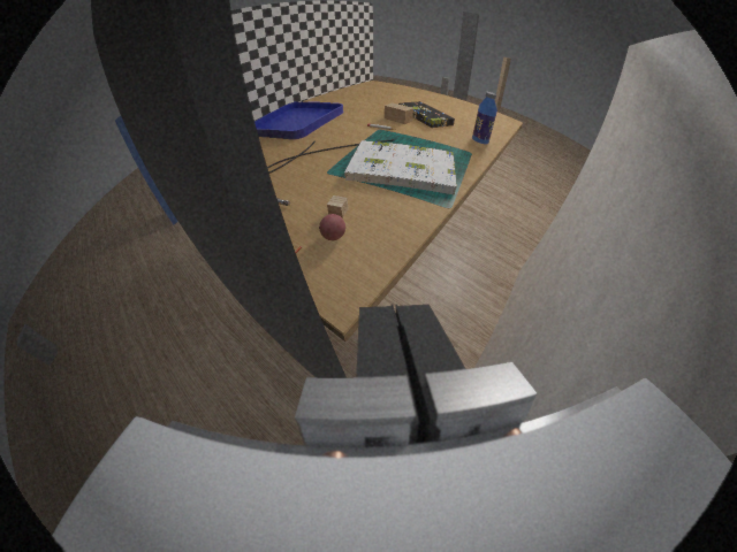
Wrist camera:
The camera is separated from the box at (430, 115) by 27 inches.
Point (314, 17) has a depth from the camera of 25 inches.
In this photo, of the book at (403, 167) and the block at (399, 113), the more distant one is the block.
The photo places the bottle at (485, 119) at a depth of 23 inches.
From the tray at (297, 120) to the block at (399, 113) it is 14 inches.
